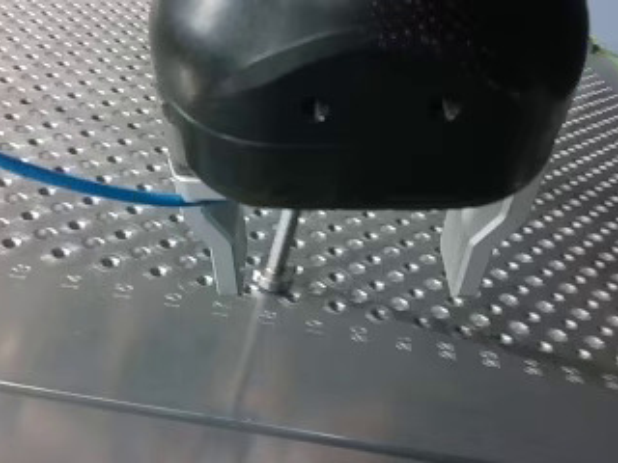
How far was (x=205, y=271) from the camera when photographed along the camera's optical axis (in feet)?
0.848

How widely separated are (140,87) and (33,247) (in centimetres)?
17.4

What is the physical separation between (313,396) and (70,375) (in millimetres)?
87

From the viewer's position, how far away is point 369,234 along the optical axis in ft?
1.034

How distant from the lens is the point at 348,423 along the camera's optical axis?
214 mm

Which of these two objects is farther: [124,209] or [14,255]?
[124,209]

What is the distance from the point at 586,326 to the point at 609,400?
47mm

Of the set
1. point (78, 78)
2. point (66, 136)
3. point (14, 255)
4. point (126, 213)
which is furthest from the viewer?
point (78, 78)

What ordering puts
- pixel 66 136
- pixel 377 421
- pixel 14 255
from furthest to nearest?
pixel 66 136, pixel 14 255, pixel 377 421

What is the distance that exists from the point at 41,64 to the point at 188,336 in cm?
24.5

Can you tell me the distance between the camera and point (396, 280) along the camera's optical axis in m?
0.290

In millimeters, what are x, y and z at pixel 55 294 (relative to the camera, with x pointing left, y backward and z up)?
(98, -226, -24)

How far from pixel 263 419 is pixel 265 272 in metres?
0.071

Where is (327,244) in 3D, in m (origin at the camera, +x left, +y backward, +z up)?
(-0.009, -0.298, -0.006)

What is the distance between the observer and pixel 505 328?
11.04 inches

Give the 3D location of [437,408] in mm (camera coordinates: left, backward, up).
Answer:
(-51, -231, -70)

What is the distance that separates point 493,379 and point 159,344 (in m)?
0.141

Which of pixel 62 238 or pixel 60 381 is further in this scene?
pixel 62 238

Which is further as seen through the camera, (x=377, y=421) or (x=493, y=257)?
(x=493, y=257)

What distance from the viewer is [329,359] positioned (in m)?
0.236

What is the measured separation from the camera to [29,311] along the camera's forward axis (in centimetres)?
21.7

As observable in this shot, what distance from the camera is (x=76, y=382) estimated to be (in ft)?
0.649

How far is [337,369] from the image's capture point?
0.233m
